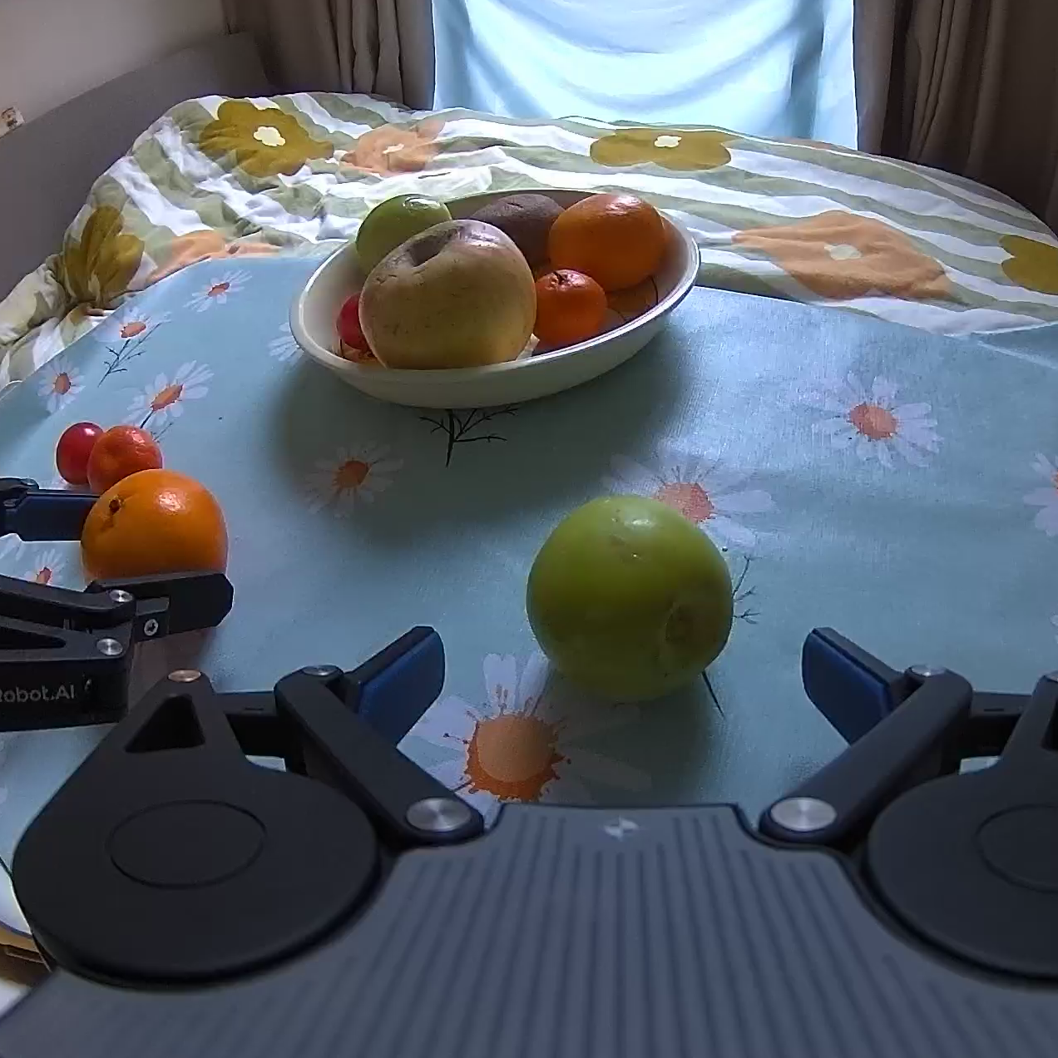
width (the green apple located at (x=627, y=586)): 4 cm.
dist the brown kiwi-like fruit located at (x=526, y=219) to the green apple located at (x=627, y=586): 25 cm.
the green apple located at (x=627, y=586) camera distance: 12 cm.
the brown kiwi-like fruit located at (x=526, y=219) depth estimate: 30 cm.
